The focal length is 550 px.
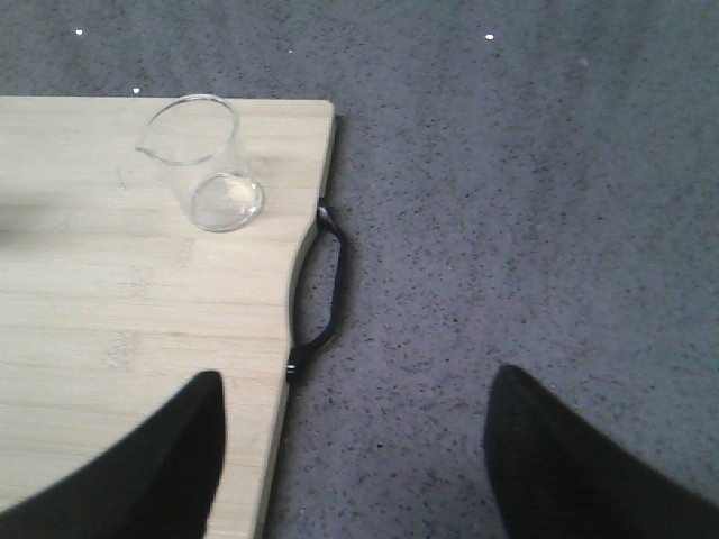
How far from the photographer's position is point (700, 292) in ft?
0.97

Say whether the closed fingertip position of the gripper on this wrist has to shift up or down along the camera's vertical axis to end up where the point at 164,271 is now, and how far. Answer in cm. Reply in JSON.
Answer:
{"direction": "up", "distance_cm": 2.4}

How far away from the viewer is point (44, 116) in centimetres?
37.9

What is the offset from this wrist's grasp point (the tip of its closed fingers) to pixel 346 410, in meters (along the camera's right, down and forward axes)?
(-0.009, 0.044, 0.154)

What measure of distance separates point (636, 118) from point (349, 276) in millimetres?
223

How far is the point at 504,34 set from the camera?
42.8cm

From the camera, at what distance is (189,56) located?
17.15 inches

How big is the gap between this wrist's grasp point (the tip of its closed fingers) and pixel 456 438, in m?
0.16

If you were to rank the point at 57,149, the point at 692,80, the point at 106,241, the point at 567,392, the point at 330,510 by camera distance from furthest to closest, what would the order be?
1. the point at 692,80
2. the point at 57,149
3. the point at 106,241
4. the point at 567,392
5. the point at 330,510

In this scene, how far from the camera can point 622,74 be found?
39.3cm

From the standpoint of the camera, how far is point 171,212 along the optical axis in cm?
32.6

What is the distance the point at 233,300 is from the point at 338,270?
5.8 centimetres

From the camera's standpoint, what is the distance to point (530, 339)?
0.29m

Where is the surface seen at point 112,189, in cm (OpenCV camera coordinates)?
(-15.3, -4.2, 33.9)

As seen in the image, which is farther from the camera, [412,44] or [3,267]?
[412,44]

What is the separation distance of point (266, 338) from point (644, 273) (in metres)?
0.21

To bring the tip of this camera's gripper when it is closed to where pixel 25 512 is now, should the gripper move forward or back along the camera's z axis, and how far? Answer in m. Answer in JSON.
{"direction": "back", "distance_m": 0.051}

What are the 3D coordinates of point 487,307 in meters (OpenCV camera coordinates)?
(0.067, 0.027, 0.298)

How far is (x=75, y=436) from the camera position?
254mm

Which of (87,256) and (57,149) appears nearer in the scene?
(87,256)

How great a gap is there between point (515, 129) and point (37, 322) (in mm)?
307

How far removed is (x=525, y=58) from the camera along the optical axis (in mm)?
410

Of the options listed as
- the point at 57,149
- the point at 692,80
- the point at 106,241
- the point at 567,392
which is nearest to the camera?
the point at 567,392

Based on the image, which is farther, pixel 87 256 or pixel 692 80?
pixel 692 80

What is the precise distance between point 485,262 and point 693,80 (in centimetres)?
21.6

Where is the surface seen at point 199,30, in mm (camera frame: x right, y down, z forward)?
(-134, -186, 454)

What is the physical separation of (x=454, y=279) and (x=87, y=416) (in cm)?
19.7
